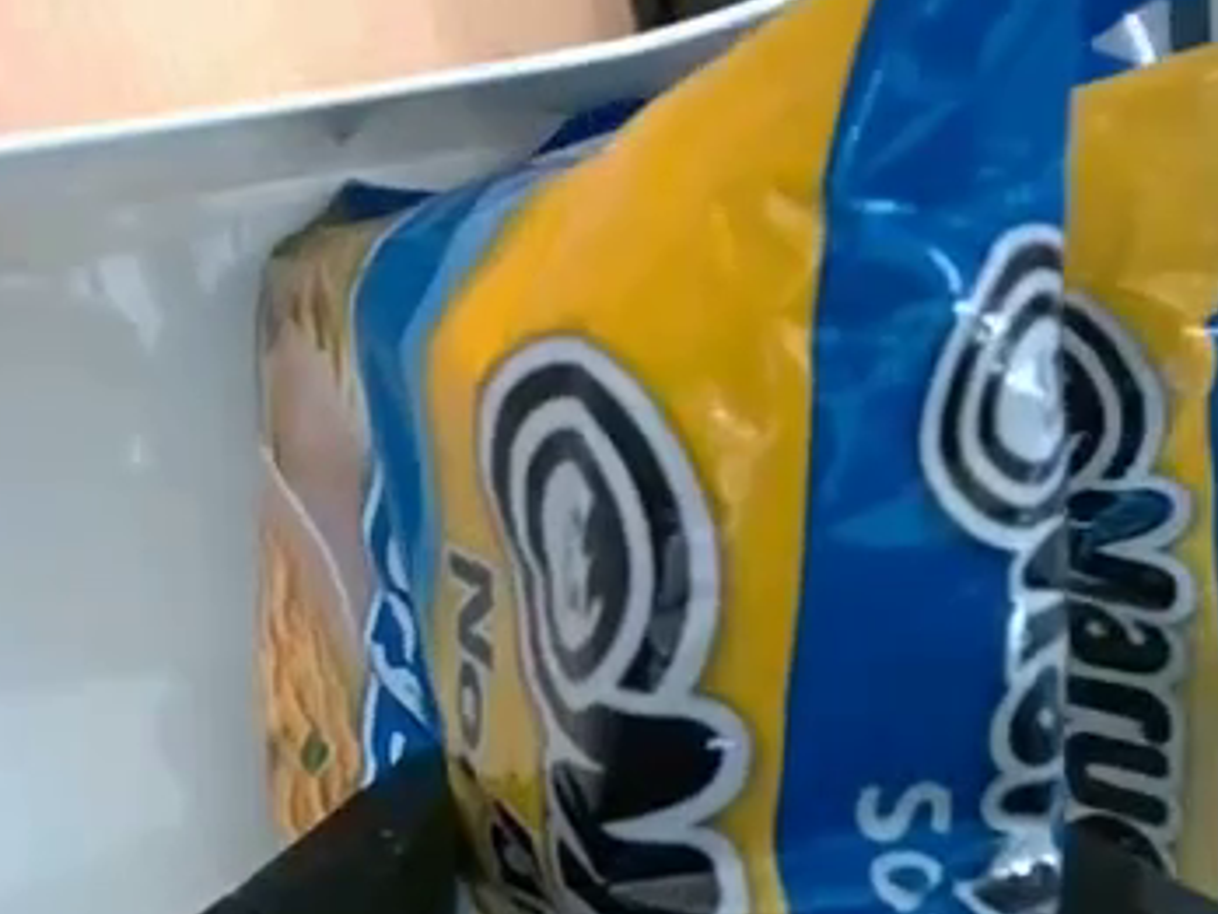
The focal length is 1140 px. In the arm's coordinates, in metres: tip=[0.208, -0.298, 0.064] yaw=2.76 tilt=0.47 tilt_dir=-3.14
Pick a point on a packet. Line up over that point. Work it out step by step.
Packet: at (698, 334)
Going straight down, the gripper lands at: (402, 655)
Offset right in the picture ≈ -0.018 m (as if seen from straight overhead; perspective puts the point's pixel right of the landing spot)
Offset up in the picture ≈ 0.041 m
Picture right, in the arm's axes = (cos(yaw), sin(yaw)) = (cos(2.76), sin(2.76)) = (-0.928, 0.372)
Picture up, in the arm's axes = (-sin(yaw), cos(yaw)) = (-0.372, -0.928)
Move = offset right * picture right + offset up * picture up = -0.018 * (-0.928, 0.372) + 0.041 * (-0.372, -0.928) = (0.001, -0.045) m
Target = tip + move = (0.208, -0.298) + (0.001, -0.045) = (0.209, -0.343) m
Length of the move = sqrt(0.001^2 + (-0.045)^2) = 0.045 m
Already lined up (within 0.02 m)? 0.045 >= 0.02, so no
